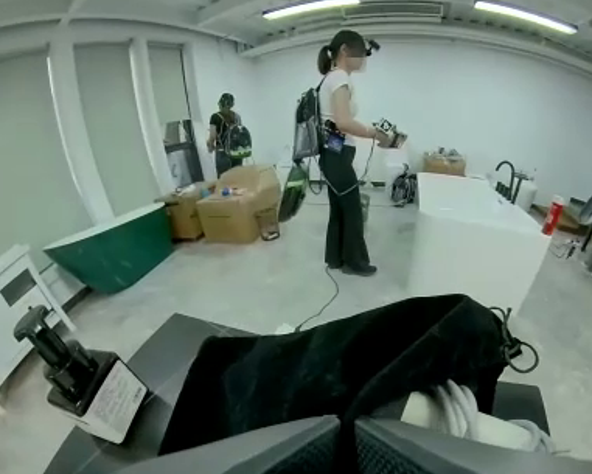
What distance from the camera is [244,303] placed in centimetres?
155.2

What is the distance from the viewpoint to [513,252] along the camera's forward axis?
37.22 inches

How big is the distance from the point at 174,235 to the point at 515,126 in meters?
4.928

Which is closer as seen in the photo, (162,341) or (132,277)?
(162,341)

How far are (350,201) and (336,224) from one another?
0.220 metres

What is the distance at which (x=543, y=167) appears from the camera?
257.5cm

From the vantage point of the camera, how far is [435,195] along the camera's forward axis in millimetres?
1482

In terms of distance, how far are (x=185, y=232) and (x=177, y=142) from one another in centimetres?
167.4

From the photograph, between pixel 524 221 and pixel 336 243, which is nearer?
pixel 524 221

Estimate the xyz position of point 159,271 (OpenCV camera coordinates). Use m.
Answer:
(-1.353, 0.278, 2.230)

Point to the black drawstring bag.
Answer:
[308,358]

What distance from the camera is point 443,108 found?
3112 millimetres

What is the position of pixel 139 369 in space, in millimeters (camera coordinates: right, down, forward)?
(-212, 155, 254)

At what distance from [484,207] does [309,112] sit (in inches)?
46.60

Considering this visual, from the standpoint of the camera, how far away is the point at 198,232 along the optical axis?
8.803 ft

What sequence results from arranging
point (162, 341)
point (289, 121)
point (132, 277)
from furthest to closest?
1. point (289, 121)
2. point (132, 277)
3. point (162, 341)

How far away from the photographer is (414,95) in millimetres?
3256

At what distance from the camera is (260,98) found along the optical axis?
4354 millimetres
